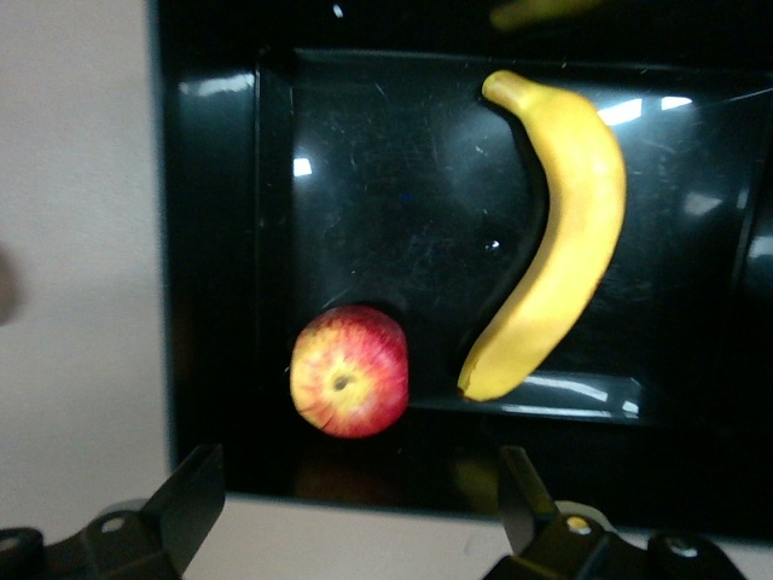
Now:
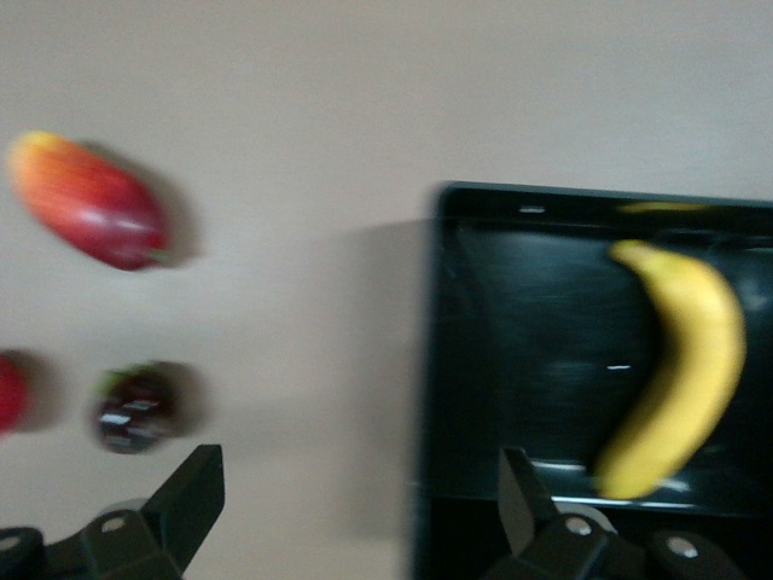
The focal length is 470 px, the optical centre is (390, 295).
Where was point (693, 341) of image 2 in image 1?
[573, 199]
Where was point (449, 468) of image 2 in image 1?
hidden
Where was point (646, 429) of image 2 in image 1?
[513, 314]
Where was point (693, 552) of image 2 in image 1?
on the gripper
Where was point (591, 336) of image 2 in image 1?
[460, 203]
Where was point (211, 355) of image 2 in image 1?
[12, 229]
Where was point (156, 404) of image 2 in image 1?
out of view
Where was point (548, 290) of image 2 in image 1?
[406, 144]
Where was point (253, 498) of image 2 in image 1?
[79, 395]
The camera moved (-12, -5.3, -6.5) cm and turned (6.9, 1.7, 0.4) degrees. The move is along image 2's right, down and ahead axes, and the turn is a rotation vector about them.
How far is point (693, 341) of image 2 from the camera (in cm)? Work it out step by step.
Same point in image 1: (573, 199)
Lens distortion: small
With the camera's turn undone = (573, 199) rotated by (-6.9, -1.7, -0.4) degrees = (554, 256)
Shift in x = 554 − 693 = -139 px
Pixels from centre = 554 − 390 = 164 px
Depth = (focal length × move right − pixels from centre × move ahead) ÷ shift = (470 × (-12) − 164 × (-6.5)) ÷ (-139) = (-5640 − (-1066)) ÷ (-139) = -4574 ÷ (-139) = 32.9 cm
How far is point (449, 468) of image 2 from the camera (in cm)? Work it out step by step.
Same point in image 1: hidden, so can't triangulate
Depth ≈ 37.1 cm
